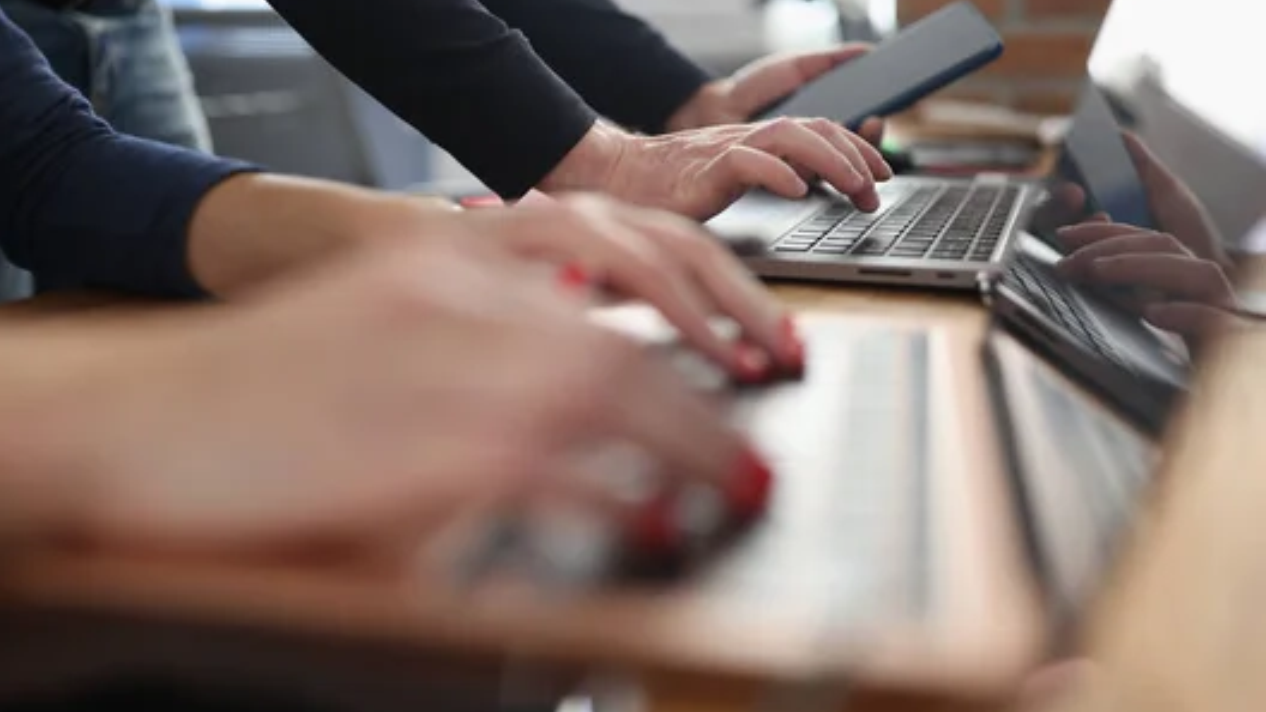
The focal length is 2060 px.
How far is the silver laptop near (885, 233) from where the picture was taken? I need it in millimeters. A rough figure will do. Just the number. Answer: 1184
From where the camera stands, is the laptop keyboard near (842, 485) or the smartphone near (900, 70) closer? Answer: laptop keyboard
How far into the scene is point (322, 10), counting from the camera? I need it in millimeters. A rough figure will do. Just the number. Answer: 1204
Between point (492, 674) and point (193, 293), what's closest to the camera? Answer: point (492, 674)
